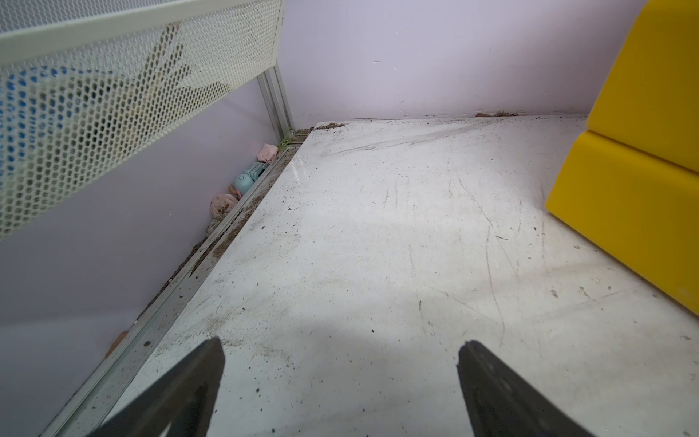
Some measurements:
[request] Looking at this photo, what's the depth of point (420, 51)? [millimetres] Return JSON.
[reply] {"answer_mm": 356}
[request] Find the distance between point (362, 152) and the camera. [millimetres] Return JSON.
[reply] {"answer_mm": 363}
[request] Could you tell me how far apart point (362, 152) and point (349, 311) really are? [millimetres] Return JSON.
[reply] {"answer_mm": 231}
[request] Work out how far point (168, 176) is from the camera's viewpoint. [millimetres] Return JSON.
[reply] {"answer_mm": 298}
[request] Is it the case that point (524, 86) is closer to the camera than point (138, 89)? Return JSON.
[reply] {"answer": false}
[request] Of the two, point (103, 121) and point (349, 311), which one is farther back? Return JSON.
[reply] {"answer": "point (349, 311)"}
